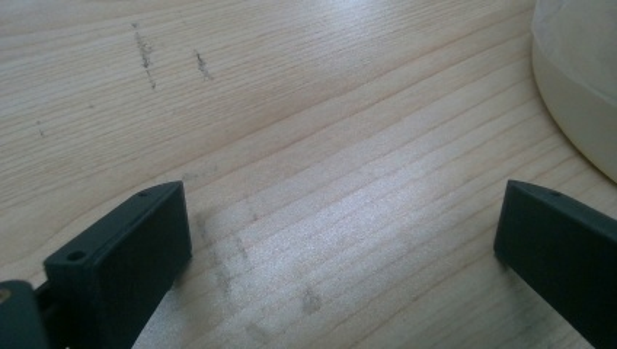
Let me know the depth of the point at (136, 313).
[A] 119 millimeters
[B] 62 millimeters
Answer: B
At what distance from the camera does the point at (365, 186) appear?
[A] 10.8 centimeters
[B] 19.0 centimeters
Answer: A
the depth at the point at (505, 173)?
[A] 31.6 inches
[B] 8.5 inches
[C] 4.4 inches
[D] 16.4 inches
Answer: C
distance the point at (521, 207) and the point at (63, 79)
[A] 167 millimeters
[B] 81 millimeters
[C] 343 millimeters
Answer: A
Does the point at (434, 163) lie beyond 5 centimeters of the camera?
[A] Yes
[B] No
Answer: A
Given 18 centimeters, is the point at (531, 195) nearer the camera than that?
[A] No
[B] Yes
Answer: B
